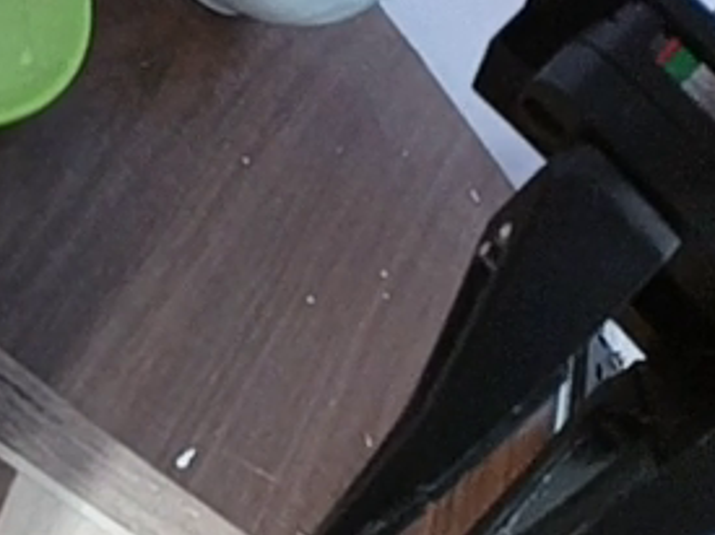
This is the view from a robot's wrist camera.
estimated depth of point [214, 427] ... 0.264 m
foreground pick, point [547, 40] vs point [53, 437] ... point [547, 40]
depth at point [401, 61] ... 0.520 m
range to point [640, 115] ... 0.111 m
camera depth of point [451, 414] ... 0.122 m
point [614, 429] camera range ... 0.130 m
d(point [214, 427], point [640, 115]) ... 0.187 m
